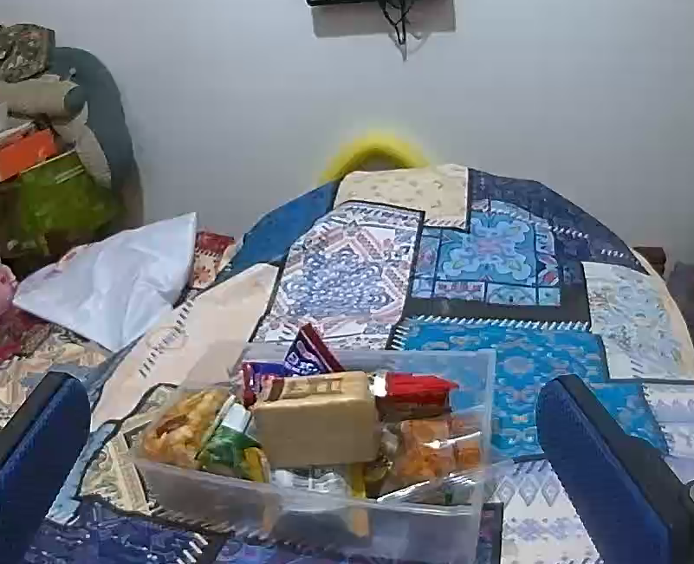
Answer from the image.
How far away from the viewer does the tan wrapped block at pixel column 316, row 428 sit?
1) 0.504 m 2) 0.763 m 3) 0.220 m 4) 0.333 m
4) 0.333 m
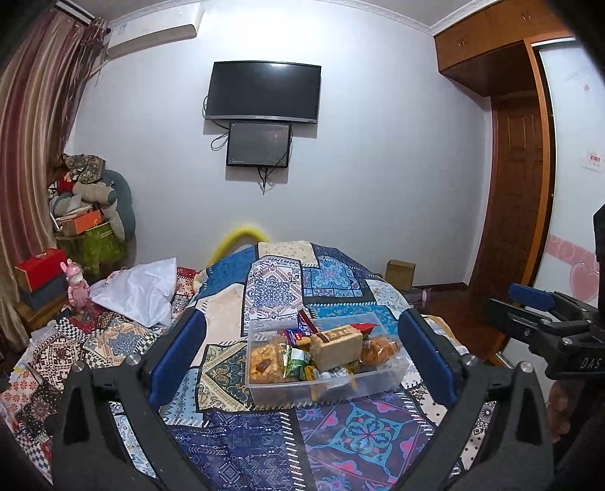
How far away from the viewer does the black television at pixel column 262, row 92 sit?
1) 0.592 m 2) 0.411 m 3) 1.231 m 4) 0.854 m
3) 1.231 m
